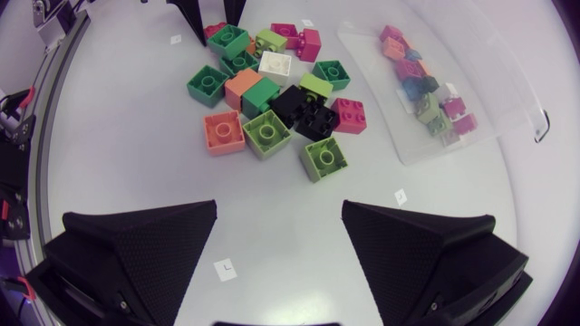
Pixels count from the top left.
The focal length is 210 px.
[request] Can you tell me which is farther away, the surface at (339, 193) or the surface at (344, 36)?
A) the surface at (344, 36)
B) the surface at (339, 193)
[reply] A
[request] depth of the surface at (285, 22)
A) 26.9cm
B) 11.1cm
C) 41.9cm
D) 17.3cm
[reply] A
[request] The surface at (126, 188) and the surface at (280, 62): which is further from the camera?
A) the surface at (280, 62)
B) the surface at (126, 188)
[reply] A
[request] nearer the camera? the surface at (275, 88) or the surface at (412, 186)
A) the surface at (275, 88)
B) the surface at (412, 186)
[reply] A
